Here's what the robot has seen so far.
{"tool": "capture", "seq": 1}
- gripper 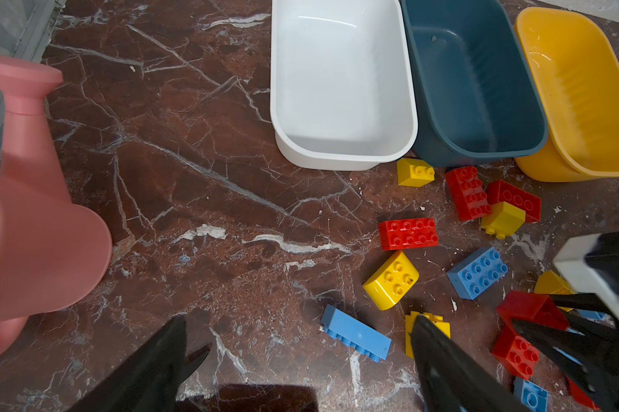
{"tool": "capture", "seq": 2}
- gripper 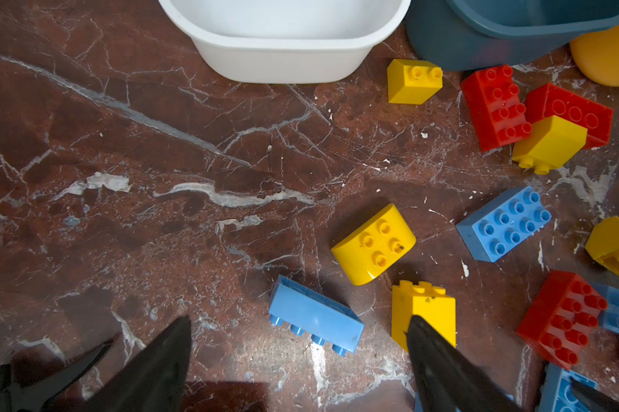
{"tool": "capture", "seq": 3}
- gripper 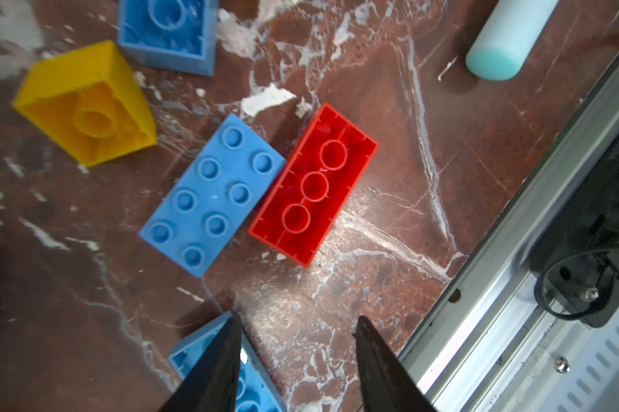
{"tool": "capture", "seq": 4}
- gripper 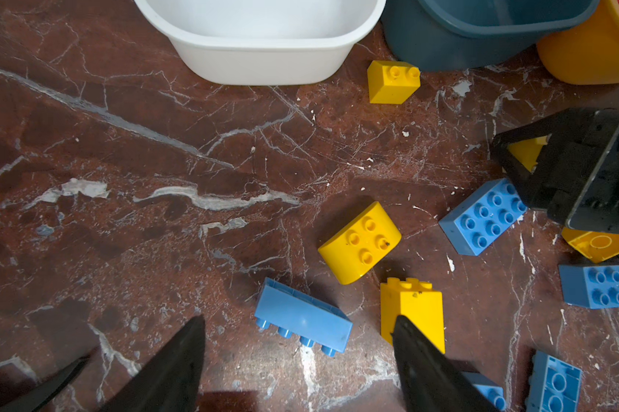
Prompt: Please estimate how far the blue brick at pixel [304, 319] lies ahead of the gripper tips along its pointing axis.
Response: 4.8 centimeters

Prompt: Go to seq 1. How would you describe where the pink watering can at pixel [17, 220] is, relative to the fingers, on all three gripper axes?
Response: Left 17.7 centimeters, up 0.2 centimeters and forward 7.3 centimeters

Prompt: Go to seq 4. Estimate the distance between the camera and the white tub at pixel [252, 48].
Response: 14.8 centimeters

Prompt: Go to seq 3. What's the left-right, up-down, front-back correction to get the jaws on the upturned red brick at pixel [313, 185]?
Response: Right 0.9 centimeters, up 3.8 centimeters and forward 4.4 centimeters

